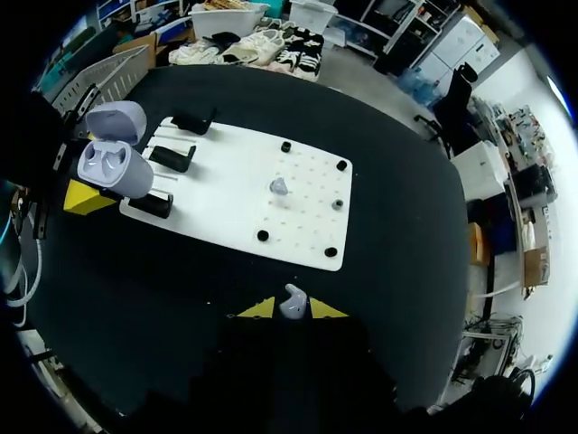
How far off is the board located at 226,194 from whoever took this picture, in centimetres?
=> I'd estimate 21.0 centimetres.
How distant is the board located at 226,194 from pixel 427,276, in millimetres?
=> Just about 341 millimetres.
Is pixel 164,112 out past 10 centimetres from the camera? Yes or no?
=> Yes.
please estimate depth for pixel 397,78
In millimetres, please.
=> 1926 millimetres.
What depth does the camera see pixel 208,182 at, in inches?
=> Its depth is about 8.2 inches.
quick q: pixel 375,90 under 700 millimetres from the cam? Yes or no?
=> No.
